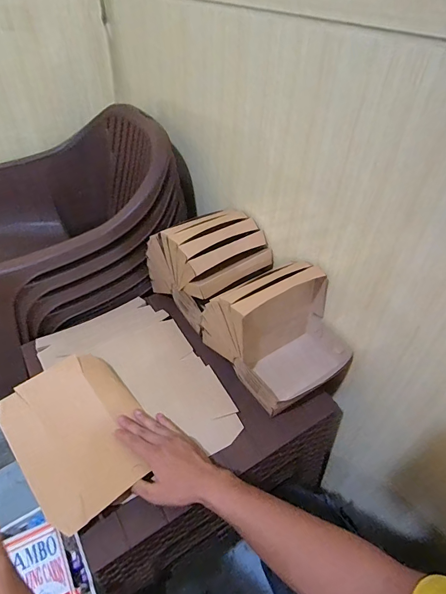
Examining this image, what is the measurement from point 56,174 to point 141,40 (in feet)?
1.461

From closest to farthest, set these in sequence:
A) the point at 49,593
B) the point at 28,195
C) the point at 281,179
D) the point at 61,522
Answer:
the point at 61,522 < the point at 281,179 < the point at 49,593 < the point at 28,195

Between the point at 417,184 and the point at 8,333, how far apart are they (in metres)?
0.766

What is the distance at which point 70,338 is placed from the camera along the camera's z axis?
0.741 metres

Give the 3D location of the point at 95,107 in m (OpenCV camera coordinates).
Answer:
(-0.418, -0.621, 1.190)

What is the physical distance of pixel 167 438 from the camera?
0.552m

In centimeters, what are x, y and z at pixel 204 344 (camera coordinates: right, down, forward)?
(-3.7, 9.5, 72.3)

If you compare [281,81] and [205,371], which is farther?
[205,371]

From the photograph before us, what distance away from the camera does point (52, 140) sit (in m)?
1.188

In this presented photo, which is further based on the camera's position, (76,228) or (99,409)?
(76,228)

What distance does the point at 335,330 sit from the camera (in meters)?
0.671

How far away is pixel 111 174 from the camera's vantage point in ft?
3.454

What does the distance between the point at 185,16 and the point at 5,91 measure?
2.167 feet

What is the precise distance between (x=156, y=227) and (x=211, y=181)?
0.561ft

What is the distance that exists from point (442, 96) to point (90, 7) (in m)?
1.081

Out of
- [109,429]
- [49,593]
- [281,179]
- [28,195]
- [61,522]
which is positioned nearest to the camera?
[61,522]

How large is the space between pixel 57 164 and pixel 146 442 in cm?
89.8

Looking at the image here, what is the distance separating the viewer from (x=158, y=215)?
809mm

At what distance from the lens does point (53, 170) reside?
108.4 centimetres

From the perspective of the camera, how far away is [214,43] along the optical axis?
0.680 m

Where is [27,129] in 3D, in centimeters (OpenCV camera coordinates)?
(-61.4, -52.8, 114.0)

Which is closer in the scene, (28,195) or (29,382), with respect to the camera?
(29,382)

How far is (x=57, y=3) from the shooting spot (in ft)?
3.315
